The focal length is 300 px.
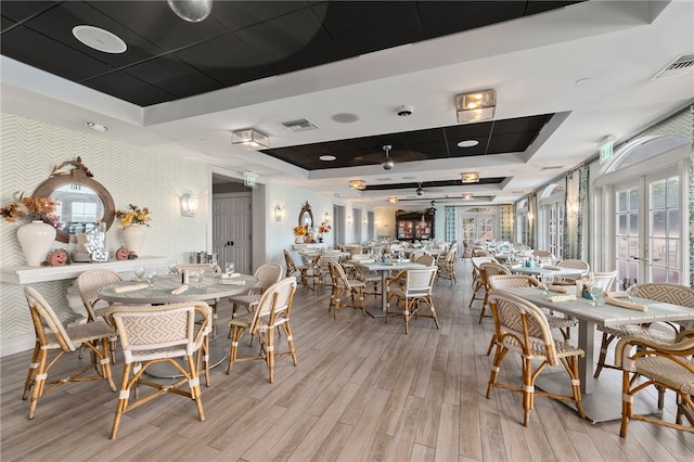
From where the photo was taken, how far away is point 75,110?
3.28 m

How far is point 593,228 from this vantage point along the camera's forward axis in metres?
5.71

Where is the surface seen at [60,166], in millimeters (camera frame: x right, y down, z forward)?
(-3638, -818, 3826)

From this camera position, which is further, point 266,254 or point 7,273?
point 266,254

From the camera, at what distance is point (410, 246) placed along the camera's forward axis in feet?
37.6

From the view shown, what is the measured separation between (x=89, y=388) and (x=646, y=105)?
614 centimetres

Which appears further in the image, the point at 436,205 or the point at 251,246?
the point at 436,205

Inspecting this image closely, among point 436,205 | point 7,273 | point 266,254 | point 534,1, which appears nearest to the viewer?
point 534,1

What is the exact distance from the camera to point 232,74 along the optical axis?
3.02 metres

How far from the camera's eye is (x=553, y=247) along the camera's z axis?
9.05 metres

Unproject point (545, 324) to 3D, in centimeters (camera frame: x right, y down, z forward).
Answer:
(139, 65, 210)

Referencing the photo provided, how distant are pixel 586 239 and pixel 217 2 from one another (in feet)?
23.6

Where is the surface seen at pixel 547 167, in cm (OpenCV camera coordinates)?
(415, -132, 626)

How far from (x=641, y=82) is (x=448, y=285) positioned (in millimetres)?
5660

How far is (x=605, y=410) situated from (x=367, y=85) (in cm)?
324

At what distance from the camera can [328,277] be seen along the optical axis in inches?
357

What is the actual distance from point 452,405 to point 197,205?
5.34 m

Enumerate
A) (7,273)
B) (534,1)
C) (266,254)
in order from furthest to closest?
(266,254) → (7,273) → (534,1)

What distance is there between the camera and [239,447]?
1917 mm

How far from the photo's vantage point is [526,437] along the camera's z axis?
2.01 meters

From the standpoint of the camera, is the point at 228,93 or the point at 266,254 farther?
the point at 266,254

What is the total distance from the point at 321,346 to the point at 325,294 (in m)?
3.03

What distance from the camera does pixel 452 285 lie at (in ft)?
25.0
